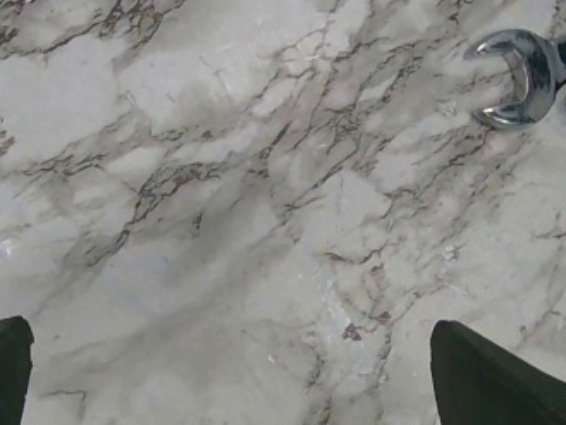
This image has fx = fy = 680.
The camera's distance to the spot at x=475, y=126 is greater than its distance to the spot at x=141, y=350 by 2 in.
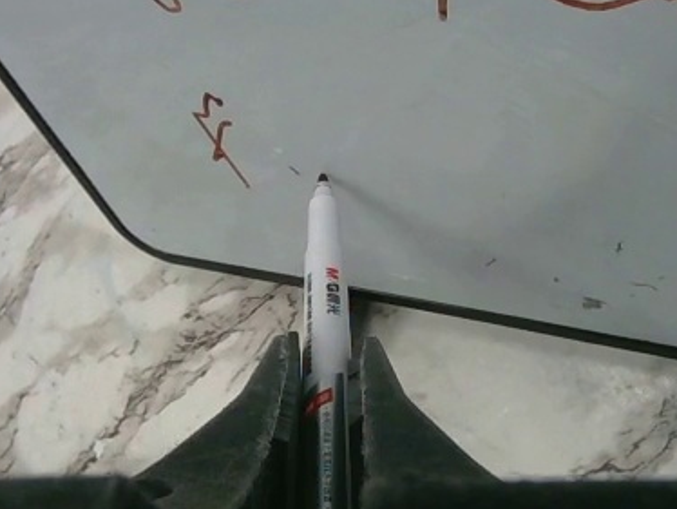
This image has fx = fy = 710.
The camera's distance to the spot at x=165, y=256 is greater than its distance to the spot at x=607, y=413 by 3 in.
